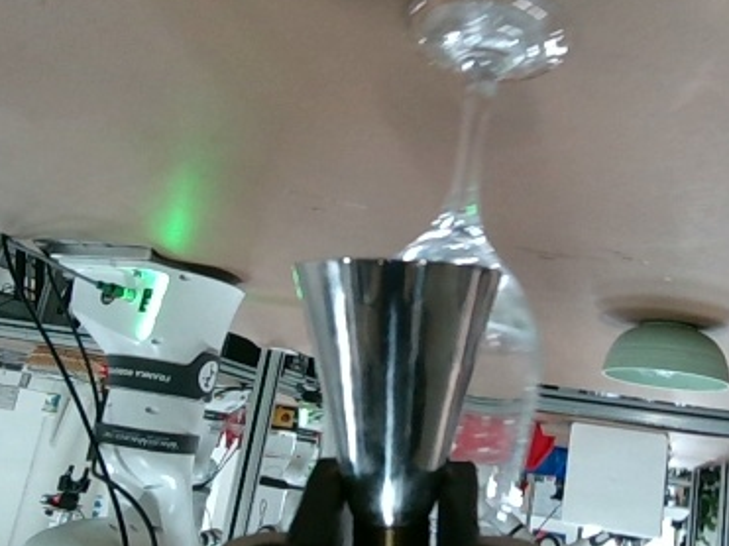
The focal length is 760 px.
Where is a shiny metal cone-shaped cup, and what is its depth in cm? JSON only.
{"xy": [397, 327], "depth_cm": 13.6}
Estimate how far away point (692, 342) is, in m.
0.770
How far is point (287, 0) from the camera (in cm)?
31.6
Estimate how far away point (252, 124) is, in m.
0.448
